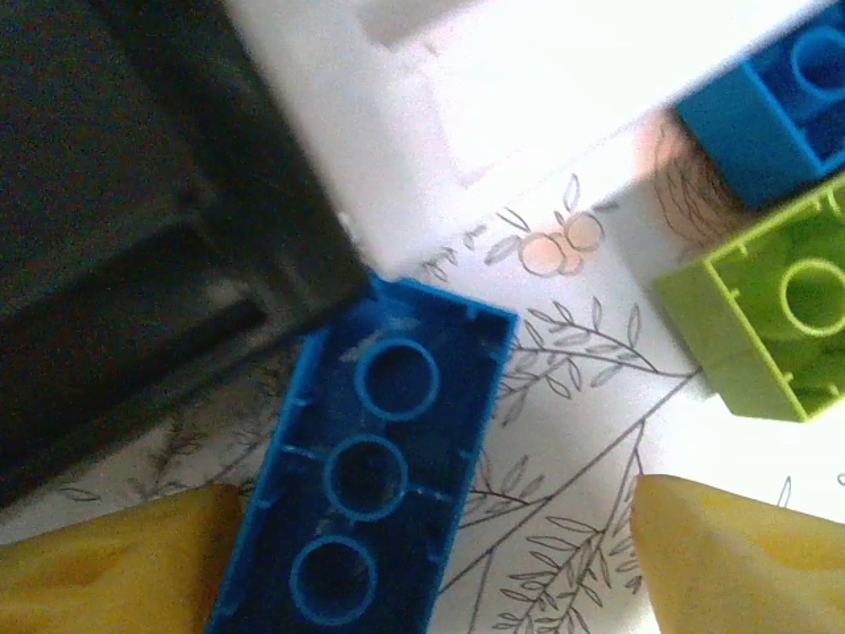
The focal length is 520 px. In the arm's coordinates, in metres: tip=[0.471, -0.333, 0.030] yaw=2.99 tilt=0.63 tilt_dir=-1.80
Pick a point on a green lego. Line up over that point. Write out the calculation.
Green lego: at (779, 311)
Going straight down, the gripper lands at: (436, 505)
Error right in the picture ≈ 0.058 m
Error up in the picture ≈ 0.033 m
Picture right, in the arm's axes = (cos(yaw), sin(yaw)) = (cos(2.99), sin(2.99)) = (-0.989, 0.151)
Picture up, in the arm's axes = (-sin(yaw), cos(yaw)) = (-0.151, -0.989)
Move = error right × picture right + error up × picture up = 0.058 × (-0.989, 0.151) + 0.033 × (-0.151, -0.989) = (-0.062, -0.024) m
New position = tip + move = (0.471, -0.333) + (-0.062, -0.024) = (0.409, -0.357) m
Length of the move = √((-0.062)² + (-0.024)²) = 0.066 m
Lined up before the move (within 0.02 m)? 0.066 ≥ 0.02, so no
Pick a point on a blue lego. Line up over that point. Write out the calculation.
Blue lego: at (376, 476)
Going straight down, the gripper lands at: (436, 505)
Error right in the picture ≈ -0.011 m
Error up in the picture ≈ 0.005 m
Picture right, in the arm's axes = (cos(yaw), sin(yaw)) = (cos(2.99), sin(2.99)) = (-0.989, 0.151)
Picture up, in the arm's axes = (-sin(yaw), cos(yaw)) = (-0.151, -0.989)
Move = error right × picture right + error up × picture up = -0.011 × (-0.989, 0.151) + 0.005 × (-0.151, -0.989) = (0.010, -0.007) m
New position = tip + move = (0.471, -0.333) + (0.010, -0.007) = (0.481, -0.340) m
Length of the move = √(0.010² + (-0.007)²) = 0.012 m
Lined up before the move (within 0.02 m)? 0.012 < 0.02, so yes
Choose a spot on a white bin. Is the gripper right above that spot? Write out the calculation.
White bin: at (527, 79)
Going straight down, the gripper lands at: (436, 505)
Error right in the picture ≈ 0.011 m
Error up in the picture ≈ 0.061 m
Picture right, in the arm's axes = (cos(yaw), sin(yaw)) = (cos(2.99), sin(2.99)) = (-0.989, 0.151)
Picture up, in the arm's axes = (-sin(yaw), cos(yaw)) = (-0.151, -0.989)
Move = error right × picture right + error up × picture up = 0.011 × (-0.989, 0.151) + 0.061 × (-0.151, -0.989) = (-0.020, -0.059) m
New position = tip + move = (0.471, -0.333) + (-0.020, -0.059) = (0.451, -0.392) m
Length of the move = √((-0.020)² + (-0.059)²) = 0.062 m
Lined up (within 0.02 m)? 0.062 ≥ 0.02, so no
